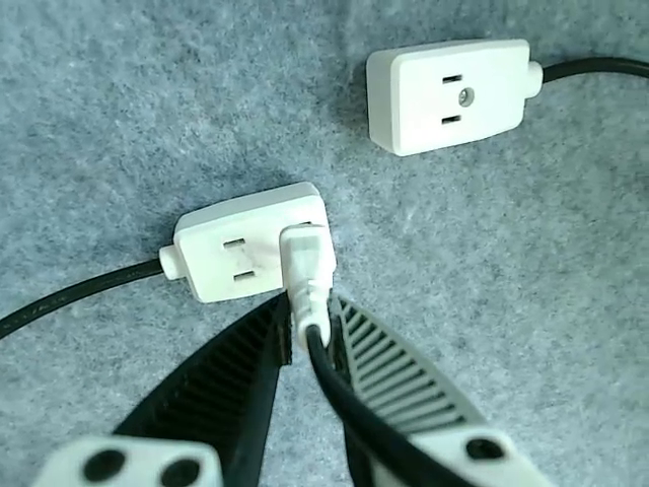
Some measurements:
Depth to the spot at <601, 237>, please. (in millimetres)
208 millimetres
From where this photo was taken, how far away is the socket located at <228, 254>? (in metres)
0.147 metres
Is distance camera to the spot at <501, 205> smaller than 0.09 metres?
no
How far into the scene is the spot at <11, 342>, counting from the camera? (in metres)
0.165 metres
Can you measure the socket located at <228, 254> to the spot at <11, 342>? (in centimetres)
8.9 centimetres
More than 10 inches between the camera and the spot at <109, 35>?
no
